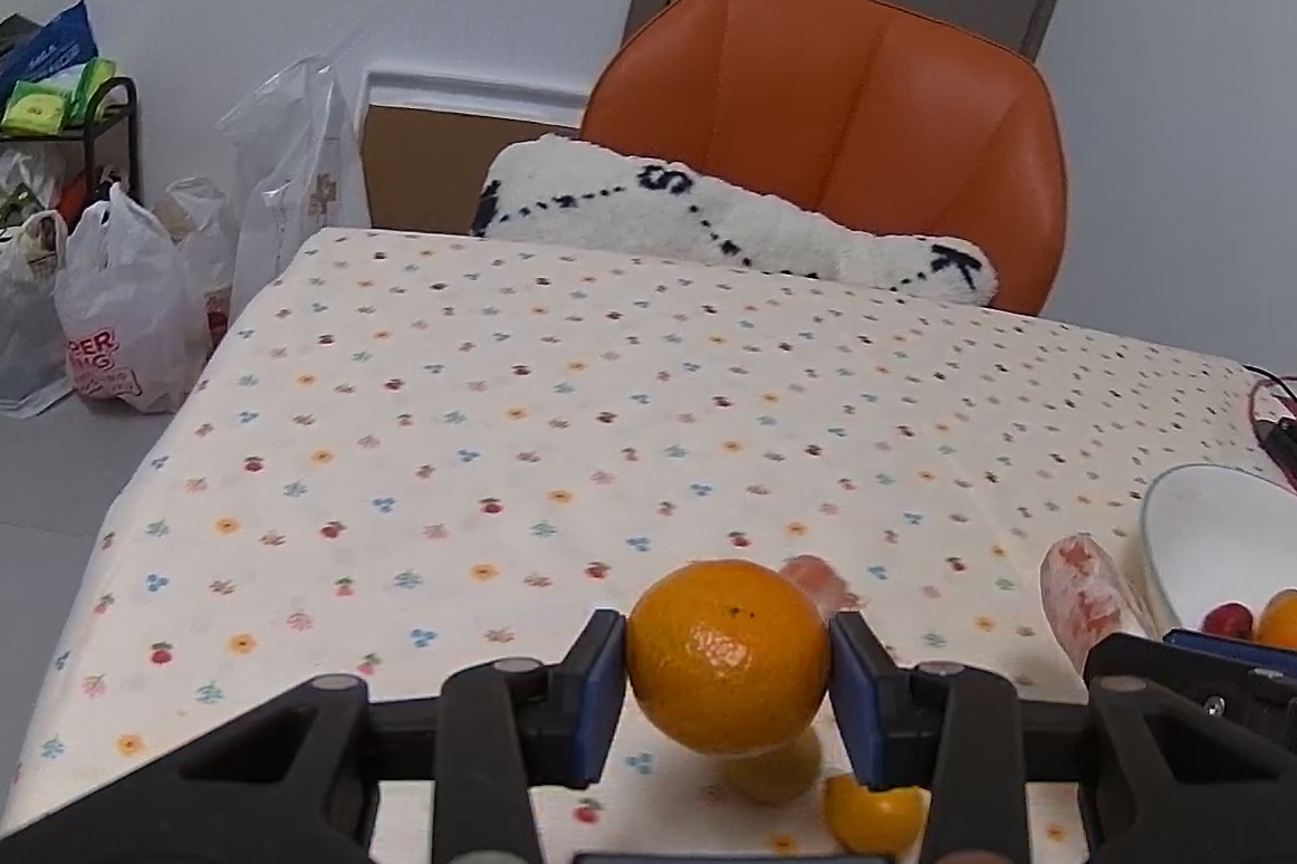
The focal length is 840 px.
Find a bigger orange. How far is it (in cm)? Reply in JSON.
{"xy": [727, 646], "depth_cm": 13.9}
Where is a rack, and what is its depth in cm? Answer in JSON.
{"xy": [106, 117], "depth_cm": 117.2}
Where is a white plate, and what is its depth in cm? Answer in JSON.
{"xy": [1222, 536], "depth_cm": 35.6}
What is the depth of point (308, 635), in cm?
21.7
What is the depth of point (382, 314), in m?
0.361
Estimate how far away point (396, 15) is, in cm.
136.7
